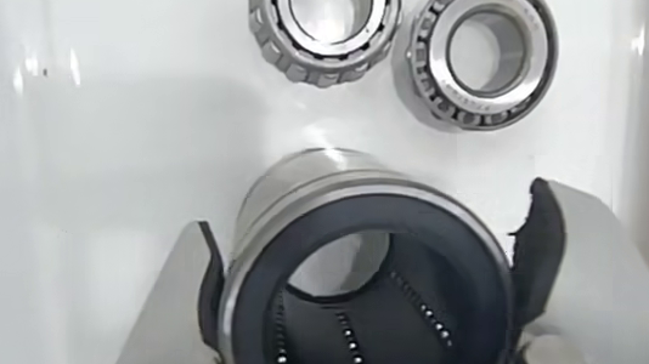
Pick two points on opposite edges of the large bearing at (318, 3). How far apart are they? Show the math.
Physical size ≈ 3.6 cm
Edge pixels: (249, 3), (400, 3)
Size in the image = 400 - 249 = 151 px
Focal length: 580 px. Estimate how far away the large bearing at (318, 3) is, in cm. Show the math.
Distance = focal length * physical size / size in the image = 580 * 3.6 / 151 = 13.8 cm
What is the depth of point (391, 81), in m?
0.156
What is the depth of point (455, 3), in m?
0.139
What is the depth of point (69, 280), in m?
0.156
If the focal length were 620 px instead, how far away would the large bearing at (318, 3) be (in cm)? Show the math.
Distance = focal length * physical size / size in the image = 620 * 3.6 / 151 = 14.8 cm
